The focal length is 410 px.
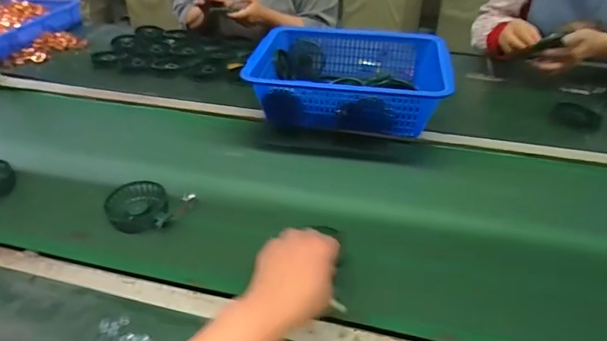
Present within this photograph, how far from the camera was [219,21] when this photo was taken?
1.262m

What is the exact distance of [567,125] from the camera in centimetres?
88.7

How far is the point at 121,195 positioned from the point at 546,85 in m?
0.961

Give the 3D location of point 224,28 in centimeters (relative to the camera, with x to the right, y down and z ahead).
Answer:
(-24.4, -43.6, 127.3)

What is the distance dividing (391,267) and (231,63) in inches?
27.03

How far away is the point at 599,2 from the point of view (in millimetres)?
1073

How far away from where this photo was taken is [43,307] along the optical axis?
19.95 inches

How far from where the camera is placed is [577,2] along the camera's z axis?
1110 mm

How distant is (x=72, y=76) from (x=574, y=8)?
1.339 m

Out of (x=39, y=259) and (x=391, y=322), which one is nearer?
(x=39, y=259)

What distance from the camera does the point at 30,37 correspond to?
1.140m

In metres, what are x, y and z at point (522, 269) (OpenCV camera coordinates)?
(0.495, 0.222, 0.934)

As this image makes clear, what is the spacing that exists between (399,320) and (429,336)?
0.088 m

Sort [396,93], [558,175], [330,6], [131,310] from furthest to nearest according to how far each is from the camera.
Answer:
[330,6], [558,175], [396,93], [131,310]

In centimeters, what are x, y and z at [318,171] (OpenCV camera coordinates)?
(3.4, 0.3, 94.6)

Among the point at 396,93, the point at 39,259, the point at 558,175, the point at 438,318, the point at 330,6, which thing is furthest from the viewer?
the point at 330,6

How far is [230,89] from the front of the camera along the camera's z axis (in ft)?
3.133

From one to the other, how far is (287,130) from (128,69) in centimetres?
45.2

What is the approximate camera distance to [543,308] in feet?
2.978

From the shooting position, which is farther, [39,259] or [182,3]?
[182,3]

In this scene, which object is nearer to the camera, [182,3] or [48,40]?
[48,40]

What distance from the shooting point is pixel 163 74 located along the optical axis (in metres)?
0.989

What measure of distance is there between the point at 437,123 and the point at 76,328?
1.078 m
